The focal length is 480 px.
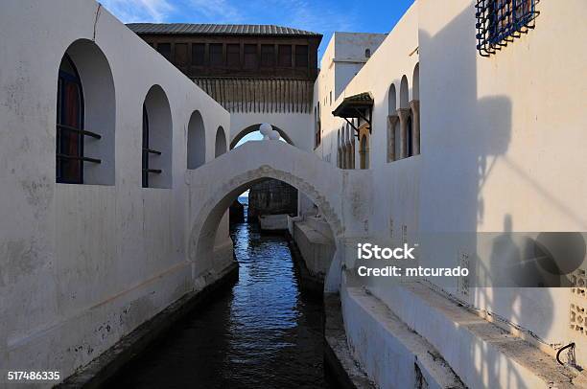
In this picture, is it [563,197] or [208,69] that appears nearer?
[563,197]

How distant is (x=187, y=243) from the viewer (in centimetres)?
1082

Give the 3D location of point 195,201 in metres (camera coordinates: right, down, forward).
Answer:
(-2.24, 0.16, 10.86)

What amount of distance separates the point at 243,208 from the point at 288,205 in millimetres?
9414

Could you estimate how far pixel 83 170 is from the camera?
289 inches

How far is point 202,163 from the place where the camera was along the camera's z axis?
12727 mm

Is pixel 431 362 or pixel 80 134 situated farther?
pixel 80 134

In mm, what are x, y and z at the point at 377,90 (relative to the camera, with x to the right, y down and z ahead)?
(1841, -2282, 10461)

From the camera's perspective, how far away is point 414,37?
25.9ft

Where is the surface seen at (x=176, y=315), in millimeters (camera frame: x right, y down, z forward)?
(-2260, 2353, 9250)

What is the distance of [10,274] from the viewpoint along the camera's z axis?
4777 millimetres

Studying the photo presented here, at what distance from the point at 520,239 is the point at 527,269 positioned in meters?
0.26

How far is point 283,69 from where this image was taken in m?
22.7

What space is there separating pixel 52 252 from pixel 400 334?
4050 mm

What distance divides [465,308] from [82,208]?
485 centimetres

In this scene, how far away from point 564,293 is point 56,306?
521cm

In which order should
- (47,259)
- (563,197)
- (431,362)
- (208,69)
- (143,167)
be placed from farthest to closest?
(208,69), (143,167), (47,259), (431,362), (563,197)

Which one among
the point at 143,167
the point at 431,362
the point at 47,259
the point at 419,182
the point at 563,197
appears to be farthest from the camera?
the point at 143,167

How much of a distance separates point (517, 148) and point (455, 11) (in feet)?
6.97

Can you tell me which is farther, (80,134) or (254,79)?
(254,79)

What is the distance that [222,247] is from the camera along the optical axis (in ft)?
44.8

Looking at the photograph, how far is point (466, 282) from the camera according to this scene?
16.7 feet

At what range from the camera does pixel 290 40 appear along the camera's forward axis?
22656mm
